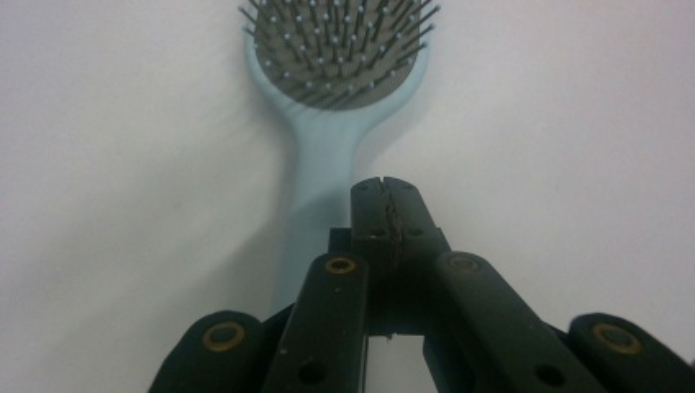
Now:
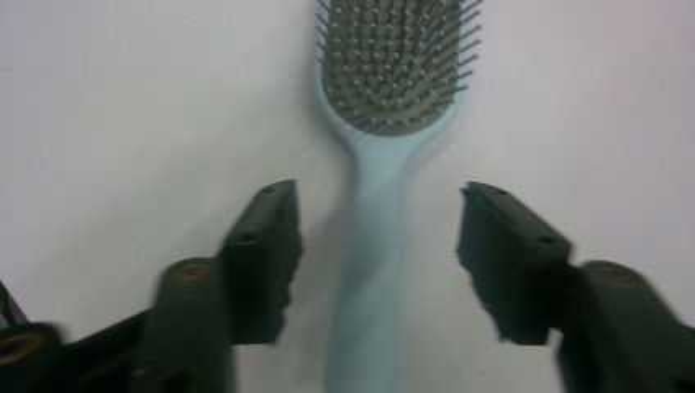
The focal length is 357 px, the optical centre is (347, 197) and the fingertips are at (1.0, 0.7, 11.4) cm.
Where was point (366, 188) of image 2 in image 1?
[308, 174]
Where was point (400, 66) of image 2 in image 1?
[345, 20]
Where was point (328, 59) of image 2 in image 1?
[262, 18]
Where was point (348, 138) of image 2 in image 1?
[286, 113]
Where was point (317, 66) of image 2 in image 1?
[249, 24]
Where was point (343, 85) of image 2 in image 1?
[279, 49]
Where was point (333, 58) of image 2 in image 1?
[267, 15]
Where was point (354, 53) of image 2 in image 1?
[291, 6]
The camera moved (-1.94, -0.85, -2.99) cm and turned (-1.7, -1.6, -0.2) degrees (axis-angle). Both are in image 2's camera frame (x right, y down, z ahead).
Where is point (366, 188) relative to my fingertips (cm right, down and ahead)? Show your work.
Match in image 1: (308, 174)
Lens distortion: small
Without the rotation = (308, 174) rotated by (1.7, 1.6, 0.2) degrees = (318, 163)
Disparity in x = 318 − 366 = -48 px
Pixels from centre = 318 − 347 = -29 px
Depth = (focal length × move right − pixels from centre × move ahead) ÷ disparity = (357 × (-1.94) − (-29) × (-2.99)) ÷ (-48) = (-692.58 − 86.71) ÷ (-48) = -779.29 ÷ (-48) = 16.2 cm
Right of the camera = (x − centre x) × depth ÷ focal length = (366 − 347) × 16.2 ÷ 357 = 0.9 cm
Down from the camera = (y − centre y) × depth ÷ focal length = (188 − 197) × 16.2 ÷ 357 = -0.4 cm
From the fingertips = (right, down, depth) − fingertips = (0.9, -0.4, 16.2) − (1.0, 0.7, 11.4) = (-0.1, -1.1, 4.8) cm
If I closed now, would that point be between the fingertips? no
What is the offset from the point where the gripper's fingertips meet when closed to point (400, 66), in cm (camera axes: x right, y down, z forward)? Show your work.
Match in image 1: (345, 20)
Lens distortion: small
Without the rotation = (345, 20) rotated by (1.7, 1.6, 0.2) degrees = (356, 7)
Disparity in y = 7 − 66 = -59 px
Pixels from centre = 7 − 197 = -190 px
Depth = (focal length × move down − pixels from centre × move ahead) ÷ disparity = (357 × (-0.85) − (-190) × (-2.99)) ÷ (-59) = (-303.45 − 568.1) ÷ (-59) = -871.55 ÷ (-59) = 14.8 cm
Right of the camera = (x − centre x) × depth ÷ focal length = (400 − 347) × 14.8 ÷ 357 = 2.2 cm
Down from the camera = (y − centre y) × depth ÷ focal length = (66 − 197) × 14.8 ÷ 357 = -5.4 cm
From the fingertips = (right, down, depth) − fingertips = (2.2, -5.4, 14.8) − (1.0, 0.7, 11.4) = (1.2, -6.1, 3.4) cm
If I closed now, would that point be between the fingertips? no
